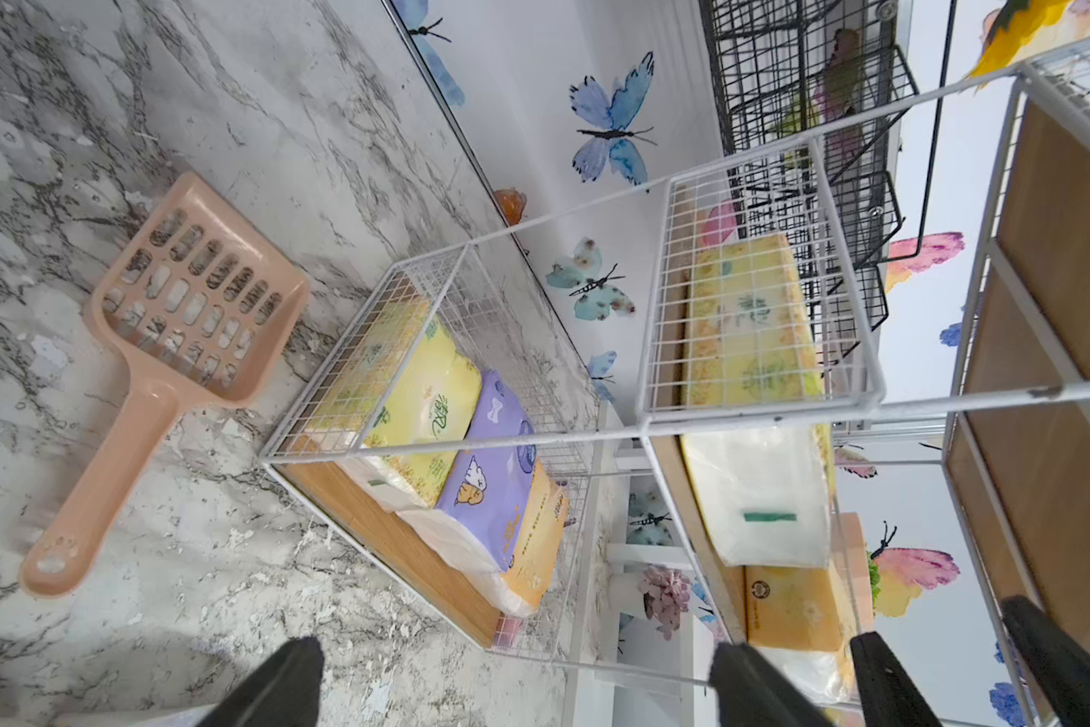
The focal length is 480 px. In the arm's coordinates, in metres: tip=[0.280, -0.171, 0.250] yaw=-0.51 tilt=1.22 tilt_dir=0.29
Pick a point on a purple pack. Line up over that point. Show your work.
Purple pack: at (493, 467)
Spot straight below the gripper: (36, 600)
Error right in the image ≈ 0.243 m
Error up in the image ≈ 0.072 m
Image right, in the arm's axes = (cos(yaw), sin(yaw)) = (cos(-0.51), sin(-0.51)) = (0.873, -0.488)
Image up, in the arm's axes = (-sin(yaw), cos(yaw)) = (0.488, 0.873)
Move = error right * image right + error up * image up = 0.243 * (0.873, -0.488) + 0.072 * (0.488, 0.873) = (0.247, -0.056) m
New position = tip + move = (0.280, -0.171) + (0.247, -0.056) = (0.527, -0.227) m
Distance to move = sqrt(0.247^2 + (-0.056)^2) = 0.253 m
Lined up before moving (within 0.02 m)? 0.253 >= 0.02, so no
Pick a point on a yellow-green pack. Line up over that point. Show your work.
Yellow-green pack: at (417, 409)
Spot straight below the gripper: (36, 600)
Error right in the image ≈ 0.167 m
Error up in the image ≈ 0.103 m
Image right, in the arm's axes = (cos(yaw), sin(yaw)) = (cos(-0.51), sin(-0.51)) = (0.873, -0.488)
Image up, in the arm's axes = (-sin(yaw), cos(yaw)) = (0.488, 0.873)
Move = error right * image right + error up * image up = 0.167 * (0.873, -0.488) + 0.103 * (0.488, 0.873) = (0.196, 0.008) m
New position = tip + move = (0.280, -0.171) + (0.196, 0.008) = (0.476, -0.163) m
Distance to move = sqrt(0.196^2 + 0.008^2) = 0.196 m
Lined up before moving (within 0.02 m)? 0.196 >= 0.02, so no
